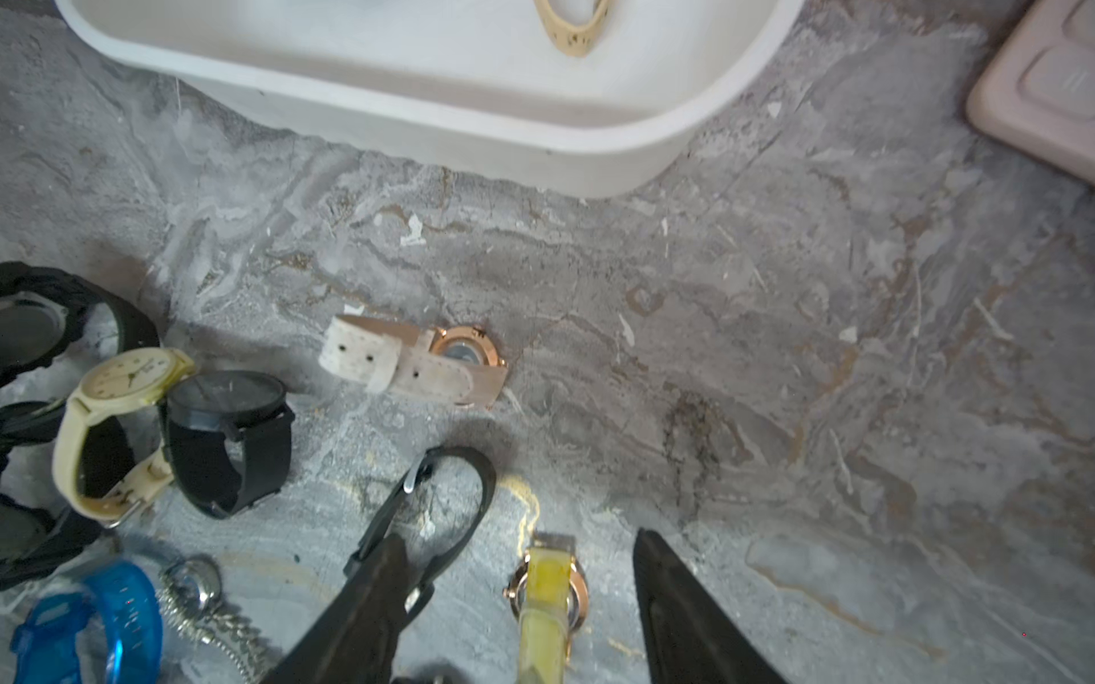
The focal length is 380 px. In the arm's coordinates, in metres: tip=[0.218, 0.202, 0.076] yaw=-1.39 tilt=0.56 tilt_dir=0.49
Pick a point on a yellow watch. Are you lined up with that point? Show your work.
Yellow watch: at (548, 591)
Spot straight below the gripper: (558, 478)
Gap right in the image ~ -0.002 m
Gap up in the image ~ -0.032 m
Image right, in the arm's axes = (cos(yaw), sin(yaw)) = (cos(-1.39), sin(-1.39)) = (0.180, -0.984)
Image up, in the arm's axes = (-sin(yaw), cos(yaw)) = (0.984, 0.180)
Move = gap right * image right + gap up * image up = -0.002 * (0.180, -0.984) + (-0.032) * (0.984, 0.180) = (-0.032, -0.004) m
Target = tip + move = (0.218, 0.202) + (-0.032, -0.004) = (0.186, 0.198) m
Distance to move = sqrt((-0.032)**2 + (-0.004)**2) = 0.032 m
Lined up (within 0.02 m)? 0.032 >= 0.02, so no
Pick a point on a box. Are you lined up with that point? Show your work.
Box: at (414, 123)
Spot straight below the gripper: (558, 478)
Gap right in the image ~ -0.032 m
Gap up in the image ~ 0.107 m
Image right, in the arm's axes = (cos(yaw), sin(yaw)) = (cos(-1.39), sin(-1.39)) = (0.180, -0.984)
Image up, in the arm's axes = (-sin(yaw), cos(yaw)) = (0.984, 0.180)
Move = gap right * image right + gap up * image up = -0.032 * (0.180, -0.984) + 0.107 * (0.984, 0.180) = (0.100, 0.051) m
Target = tip + move = (0.218, 0.202) + (0.100, 0.051) = (0.318, 0.253) m
Distance to move = sqrt(0.100**2 + 0.051**2) = 0.112 m
Lined up (within 0.02 m)? 0.112 >= 0.02, so no
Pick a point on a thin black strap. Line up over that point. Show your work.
Thin black strap: at (486, 477)
Spot straight below the gripper: (558, 478)
Gap right in the image ~ -0.027 m
Gap up in the image ~ 0.003 m
Image right, in the arm's axes = (cos(yaw), sin(yaw)) = (cos(-1.39), sin(-1.39)) = (0.180, -0.984)
Image up, in the arm's axes = (-sin(yaw), cos(yaw)) = (0.984, 0.180)
Move = gap right * image right + gap up * image up = -0.027 * (0.180, -0.984) + 0.003 * (0.984, 0.180) = (-0.002, 0.027) m
Target = tip + move = (0.218, 0.202) + (-0.002, 0.027) = (0.216, 0.229) m
Distance to move = sqrt((-0.002)**2 + 0.027**2) = 0.027 m
Lined up already (within 0.02 m)? 0.027 >= 0.02, so no
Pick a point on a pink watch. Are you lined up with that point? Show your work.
Pink watch: at (414, 360)
Spot straight below the gripper: (558, 478)
Gap right in the image ~ -0.036 m
Gap up in the image ~ 0.045 m
Image right, in the arm's axes = (cos(yaw), sin(yaw)) = (cos(-1.39), sin(-1.39)) = (0.180, -0.984)
Image up, in the arm's axes = (-sin(yaw), cos(yaw)) = (0.984, 0.180)
Move = gap right * image right + gap up * image up = -0.036 * (0.180, -0.984) + 0.045 * (0.984, 0.180) = (0.038, 0.044) m
Target = tip + move = (0.218, 0.202) + (0.038, 0.044) = (0.256, 0.246) m
Distance to move = sqrt(0.038**2 + 0.044**2) = 0.058 m
Lined up (within 0.02 m)? 0.058 >= 0.02, so no
